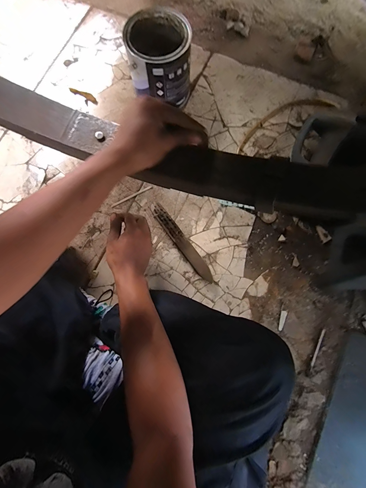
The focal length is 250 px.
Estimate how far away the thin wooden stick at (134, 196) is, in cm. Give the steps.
Edge pixels: (111, 207), (151, 186)
Physical size across the line of sight ~ 11.8 cm
Apparent size = sqrt((151 - 111)**2 + (207 - 186)**2) = 45 px
Depth = focal length * physical size / apparent size = 250 * 11.8 / 45 = 65.6 cm
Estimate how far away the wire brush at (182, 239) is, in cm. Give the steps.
Edge pixels: (153, 206), (213, 283)
Physical size across the line of sight ~ 23.8 cm
Apparent size = sqrt((213 - 153)**2 + (283 - 206)**2) = 98 px
Depth = focal length * physical size / apparent size = 250 * 23.8 / 98 = 60.7 cm
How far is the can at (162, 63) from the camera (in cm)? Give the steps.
Edge pixels: (164, 7), (164, 101)
Physical size across the line of sight ~ 23.5 cm
Apparent size = 101 - 7 = 94 px
Depth = focal length * physical size / apparent size = 250 * 23.5 / 94 = 62.5 cm
